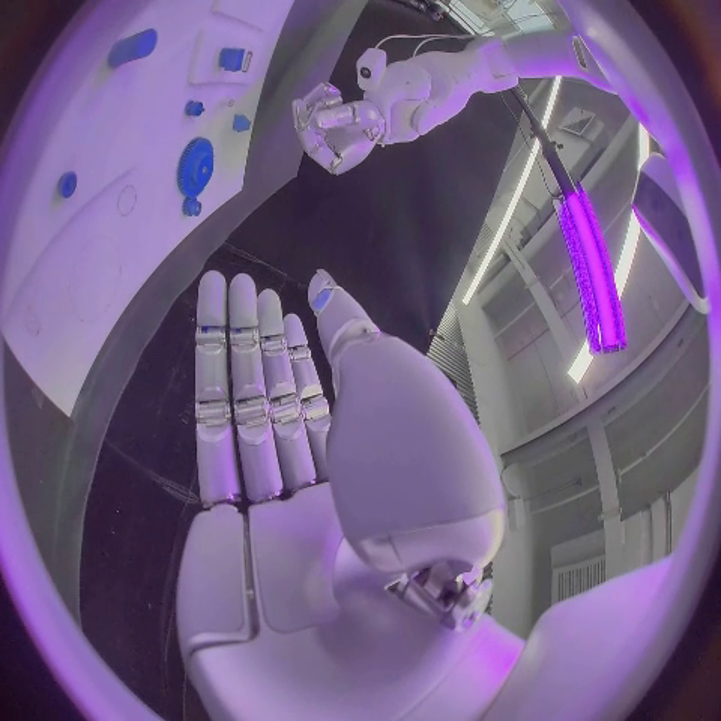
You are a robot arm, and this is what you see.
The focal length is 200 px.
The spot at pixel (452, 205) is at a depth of 39 in.
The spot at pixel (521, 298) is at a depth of 89 in.
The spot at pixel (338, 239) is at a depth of 37 in.
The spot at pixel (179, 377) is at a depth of 23 in.
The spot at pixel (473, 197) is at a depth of 38 in.
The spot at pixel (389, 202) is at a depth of 36 in.
